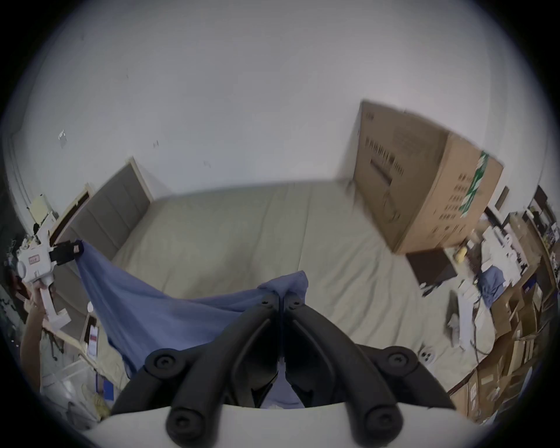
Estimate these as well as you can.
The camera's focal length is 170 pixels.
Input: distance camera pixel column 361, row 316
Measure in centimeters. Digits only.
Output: 41.8
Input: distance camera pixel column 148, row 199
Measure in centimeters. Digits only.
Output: 102.0
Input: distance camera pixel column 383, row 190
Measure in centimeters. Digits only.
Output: 63.6
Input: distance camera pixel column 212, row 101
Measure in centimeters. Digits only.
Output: 67.4
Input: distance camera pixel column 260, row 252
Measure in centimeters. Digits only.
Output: 62.9
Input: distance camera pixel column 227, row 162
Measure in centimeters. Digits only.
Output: 93.3
